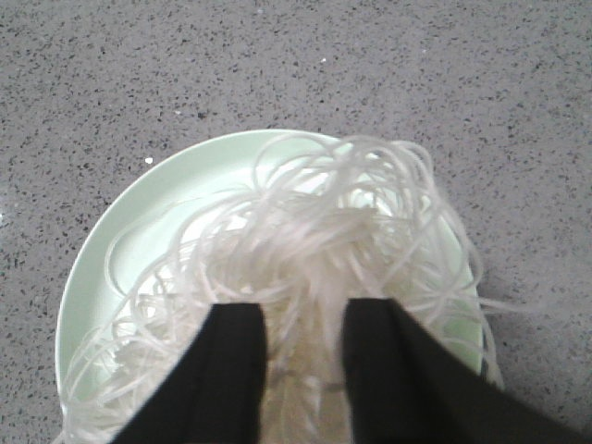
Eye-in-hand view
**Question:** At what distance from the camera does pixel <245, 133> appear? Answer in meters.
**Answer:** 0.232 meters

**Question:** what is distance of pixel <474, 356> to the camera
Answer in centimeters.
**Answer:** 18.9 centimeters

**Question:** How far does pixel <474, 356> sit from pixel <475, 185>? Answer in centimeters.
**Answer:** 9.2 centimeters

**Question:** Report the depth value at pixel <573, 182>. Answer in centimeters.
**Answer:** 23.9 centimeters

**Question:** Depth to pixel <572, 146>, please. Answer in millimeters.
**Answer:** 248 millimeters

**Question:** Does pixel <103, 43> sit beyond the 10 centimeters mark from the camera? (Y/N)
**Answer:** Y

